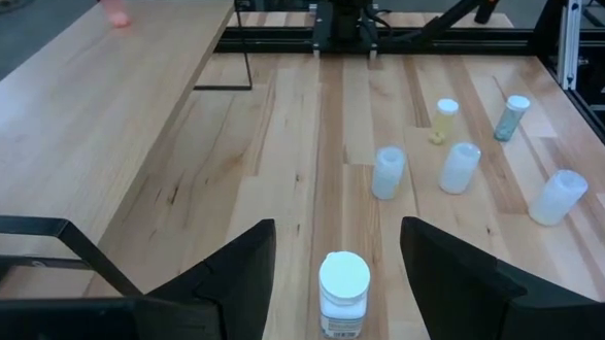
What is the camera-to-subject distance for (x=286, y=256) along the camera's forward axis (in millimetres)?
362

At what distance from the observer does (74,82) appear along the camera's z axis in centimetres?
33.8

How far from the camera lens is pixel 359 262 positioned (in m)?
0.262

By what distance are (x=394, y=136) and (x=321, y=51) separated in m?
0.253

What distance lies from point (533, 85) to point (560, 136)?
13.5 cm

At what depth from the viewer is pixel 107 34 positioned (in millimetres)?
409

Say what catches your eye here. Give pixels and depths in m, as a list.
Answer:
- rearmost white bottle (342,294): 0.245 m

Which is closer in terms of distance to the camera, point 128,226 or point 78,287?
point 78,287

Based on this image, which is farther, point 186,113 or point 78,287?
point 186,113

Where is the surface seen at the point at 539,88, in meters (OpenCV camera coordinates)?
(0.400, -0.138, 0.554)

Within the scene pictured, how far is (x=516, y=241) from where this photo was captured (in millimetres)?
362

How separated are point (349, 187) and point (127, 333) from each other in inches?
15.62

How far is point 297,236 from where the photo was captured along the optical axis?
0.379 meters

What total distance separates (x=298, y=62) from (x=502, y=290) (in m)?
0.622

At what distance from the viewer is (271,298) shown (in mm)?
331

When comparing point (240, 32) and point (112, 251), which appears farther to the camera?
point (240, 32)

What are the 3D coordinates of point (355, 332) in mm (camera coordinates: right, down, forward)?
(46, 143, 290)

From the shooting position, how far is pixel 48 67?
14.17 inches
